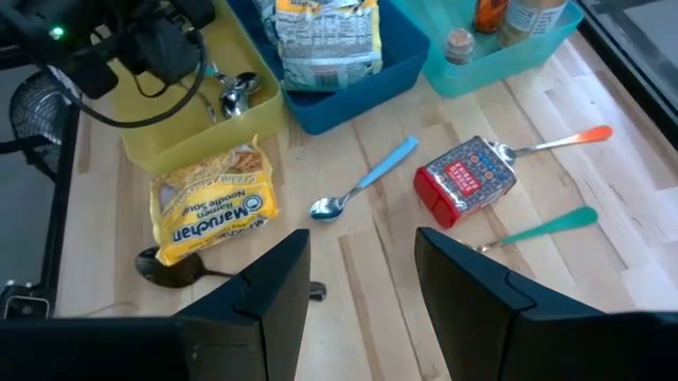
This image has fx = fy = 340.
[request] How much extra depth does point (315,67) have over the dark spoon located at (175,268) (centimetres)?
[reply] 5.7 cm.
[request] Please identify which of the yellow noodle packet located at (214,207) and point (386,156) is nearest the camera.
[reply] The yellow noodle packet located at (214,207).
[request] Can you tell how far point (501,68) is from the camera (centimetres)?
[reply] 43.1 cm.
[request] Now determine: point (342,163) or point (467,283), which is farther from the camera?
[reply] Point (342,163).
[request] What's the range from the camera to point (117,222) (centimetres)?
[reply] 41.1 cm.
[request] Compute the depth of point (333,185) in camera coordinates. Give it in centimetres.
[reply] 40.9 cm.
